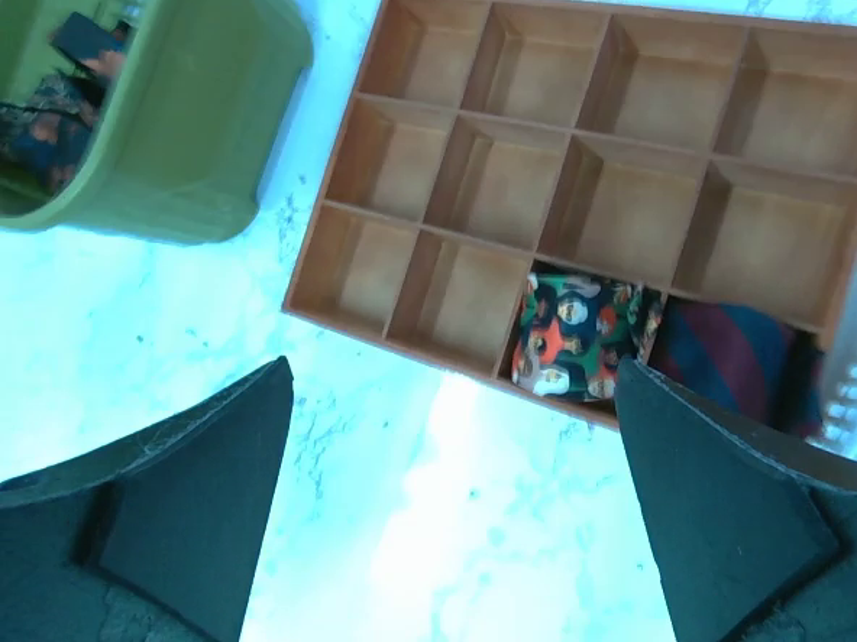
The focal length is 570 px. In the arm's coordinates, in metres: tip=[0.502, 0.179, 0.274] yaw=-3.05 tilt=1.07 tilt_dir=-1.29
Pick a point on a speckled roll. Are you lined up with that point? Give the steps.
Speckled roll: pixel (579, 336)
Where the gripper would land if it went straight down: (559, 384)
Error right in the picture ≈ 0.014 m
Error up in the picture ≈ 0.027 m
Picture right, in the arm's axes = (cos(yaw), sin(yaw)) = (cos(-3.05), sin(-3.05)) = (-0.996, -0.091)
Picture up, in the arm's axes = (-sin(yaw), cos(yaw)) = (0.091, -0.996)
Move = error right * picture right + error up * picture up = 0.014 * (-0.996, -0.091) + 0.027 * (0.091, -0.996) = (-0.011, -0.028) m
Goal = tip + move = (0.502, 0.179) + (-0.011, -0.028) = (0.491, 0.151) m
Length of the move = sqrt((-0.011)^2 + (-0.028)^2) = 0.030 m
Lined up (within 0.02 m)? 0.030 >= 0.02, so no
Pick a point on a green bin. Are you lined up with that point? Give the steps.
Green bin: pixel (217, 122)
Where the gripper would land if it went straight down: (559, 384)
Error right in the picture ≈ -0.241 m
Error up in the picture ≈ 0.194 m
Picture right, in the arm's axes = (cos(yaw), sin(yaw)) = (cos(-3.05), sin(-3.05)) = (-0.996, -0.091)
Picture up, in the arm's axes = (-sin(yaw), cos(yaw)) = (0.091, -0.996)
Move = error right * picture right + error up * picture up = -0.241 * (-0.996, -0.091) + 0.194 * (0.091, -0.996) = (0.258, -0.171) m
Goal = tip + move = (0.502, 0.179) + (0.258, -0.171) = (0.760, 0.008) m
Length of the move = sqrt(0.258^2 + (-0.171)^2) = 0.310 m
Lined up (within 0.02 m)? 0.310 >= 0.02, so no
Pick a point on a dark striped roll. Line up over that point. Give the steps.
Dark striped roll: pixel (731, 360)
Where the gripper would land if it went straight down: (559, 384)
Error right in the picture ≈ 0.089 m
Error up in the picture ≈ 0.011 m
Picture right, in the arm's axes = (cos(yaw), sin(yaw)) = (cos(-3.05), sin(-3.05)) = (-0.996, -0.091)
Picture up, in the arm's axes = (-sin(yaw), cos(yaw)) = (0.091, -0.996)
Move = error right * picture right + error up * picture up = 0.089 * (-0.996, -0.091) + 0.011 * (0.091, -0.996) = (-0.088, -0.019) m
Goal = tip + move = (0.502, 0.179) + (-0.088, -0.019) = (0.414, 0.160) m
Length of the move = sqrt((-0.088)^2 + (-0.019)^2) = 0.090 m
Lined up before the move (within 0.02 m)? 0.090 >= 0.02, so no
